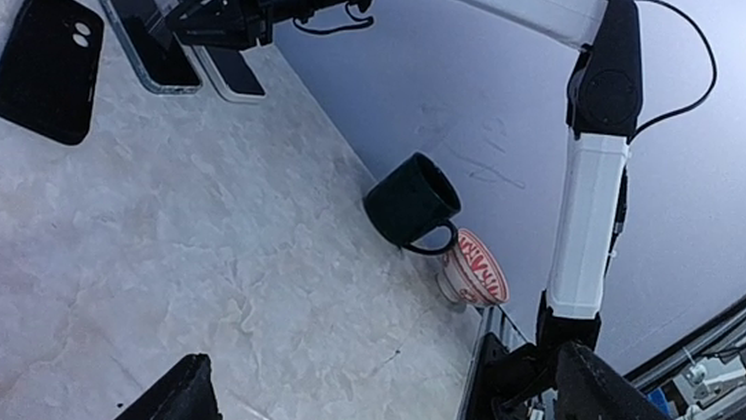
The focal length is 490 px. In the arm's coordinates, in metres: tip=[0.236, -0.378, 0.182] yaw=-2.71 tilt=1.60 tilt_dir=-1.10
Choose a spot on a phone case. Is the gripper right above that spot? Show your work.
Phone case: at (43, 81)
Spot straight below the gripper: below the picture
Error right in the picture ≈ -0.165 m
Error up in the picture ≈ 0.204 m
Picture right, in the arm's axes = (cos(yaw), sin(yaw)) = (cos(-2.71), sin(-2.71)) = (-0.908, -0.418)
Picture up, in the arm's axes = (-sin(yaw), cos(yaw)) = (0.418, -0.908)
Move = error right × picture right + error up × picture up = -0.165 × (-0.908, -0.418) + 0.204 × (0.418, -0.908) = (0.235, -0.116) m
New position = tip + move = (0.236, -0.378) + (0.235, -0.116) = (0.471, -0.494) m
Distance to move = √(0.235² + (-0.116)²) = 0.262 m
Lined up (within 0.02 m)? 0.262 ≥ 0.02, so no
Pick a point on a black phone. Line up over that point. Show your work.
Black phone: at (163, 68)
Spot straight below the gripper: below the picture
Error right in the picture ≈ -0.119 m
Error up in the picture ≈ 0.329 m
Picture right, in the arm's axes = (cos(yaw), sin(yaw)) = (cos(-2.71), sin(-2.71)) = (-0.908, -0.418)
Picture up, in the arm's axes = (-sin(yaw), cos(yaw)) = (0.418, -0.908)
Move = error right × picture right + error up × picture up = -0.119 × (-0.908, -0.418) + 0.329 × (0.418, -0.908) = (0.246, -0.249) m
New position = tip + move = (0.236, -0.378) + (0.246, -0.249) = (0.482, -0.627) m
Distance to move = √(0.246² + (-0.249)²) = 0.350 m
Lined up before the move (within 0.02 m)? 0.350 ≥ 0.02, so no
